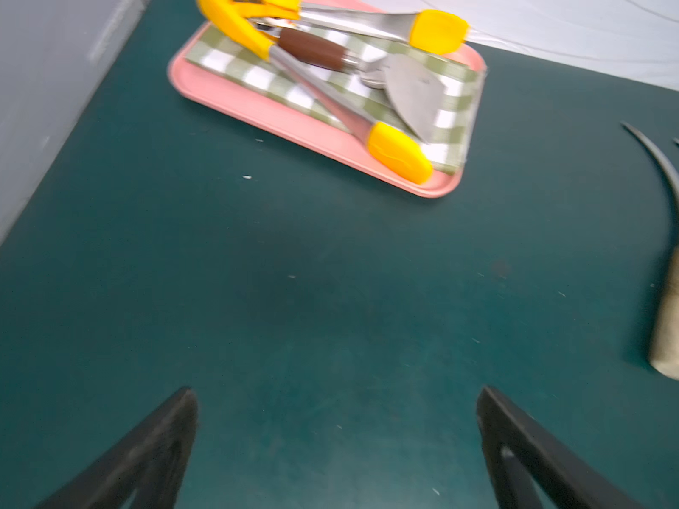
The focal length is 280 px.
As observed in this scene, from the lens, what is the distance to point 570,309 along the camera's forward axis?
9.92 inches

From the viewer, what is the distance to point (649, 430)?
0.224 m

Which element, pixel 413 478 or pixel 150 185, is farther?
pixel 150 185

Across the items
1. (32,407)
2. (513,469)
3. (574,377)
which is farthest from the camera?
(574,377)

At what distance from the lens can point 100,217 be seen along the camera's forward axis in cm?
23.3

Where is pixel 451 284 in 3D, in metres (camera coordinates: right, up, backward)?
(0.097, -0.024, -0.247)

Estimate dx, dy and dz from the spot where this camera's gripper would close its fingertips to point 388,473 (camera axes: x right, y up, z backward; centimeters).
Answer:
(3.3, -8.9, -9.8)

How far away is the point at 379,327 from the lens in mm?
227

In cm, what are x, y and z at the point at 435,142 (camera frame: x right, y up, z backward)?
(9.8, 10.7, -28.8)

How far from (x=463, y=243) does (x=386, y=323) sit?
0.338 feet

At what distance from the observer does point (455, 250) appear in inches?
10.20

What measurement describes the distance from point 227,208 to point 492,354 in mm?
247

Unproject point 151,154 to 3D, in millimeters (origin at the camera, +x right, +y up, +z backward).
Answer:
(-171, 85, -256)

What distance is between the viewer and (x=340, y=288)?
23.5 centimetres

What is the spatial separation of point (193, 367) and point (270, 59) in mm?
268

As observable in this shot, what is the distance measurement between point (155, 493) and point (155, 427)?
0.018m

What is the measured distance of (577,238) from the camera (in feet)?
0.921

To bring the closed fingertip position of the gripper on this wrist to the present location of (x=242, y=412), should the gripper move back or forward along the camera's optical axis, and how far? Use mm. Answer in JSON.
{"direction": "forward", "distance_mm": 101}

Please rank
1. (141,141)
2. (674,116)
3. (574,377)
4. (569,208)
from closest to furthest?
(574,377)
(141,141)
(569,208)
(674,116)

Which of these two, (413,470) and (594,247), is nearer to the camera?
(413,470)

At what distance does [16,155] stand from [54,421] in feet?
0.708

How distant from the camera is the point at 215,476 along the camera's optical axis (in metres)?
0.184

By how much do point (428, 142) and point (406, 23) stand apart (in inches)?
4.98

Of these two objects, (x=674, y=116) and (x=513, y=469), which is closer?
(x=513, y=469)

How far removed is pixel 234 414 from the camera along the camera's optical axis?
0.196 m

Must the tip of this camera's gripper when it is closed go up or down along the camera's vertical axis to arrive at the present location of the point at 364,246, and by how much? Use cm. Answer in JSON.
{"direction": "up", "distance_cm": 5.5}

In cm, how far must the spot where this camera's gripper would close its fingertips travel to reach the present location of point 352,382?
12.2
